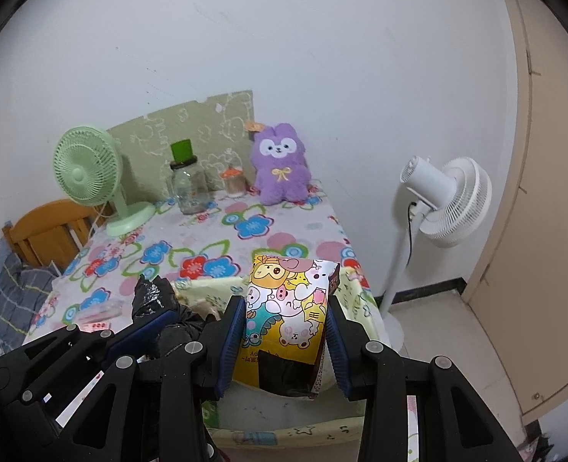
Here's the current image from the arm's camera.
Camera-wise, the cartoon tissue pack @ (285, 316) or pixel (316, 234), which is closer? The cartoon tissue pack @ (285, 316).
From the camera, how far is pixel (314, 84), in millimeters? I'd say 548 millimeters.
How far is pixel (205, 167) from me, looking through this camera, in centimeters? 65.4 centimeters.
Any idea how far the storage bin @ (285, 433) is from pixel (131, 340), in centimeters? Best guess: 10.6 centimeters.
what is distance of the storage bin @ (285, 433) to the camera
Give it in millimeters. The camera is 105 millimeters from the storage bin @ (285, 433).
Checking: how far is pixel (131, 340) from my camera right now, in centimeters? About 9.3 centimeters from the camera.
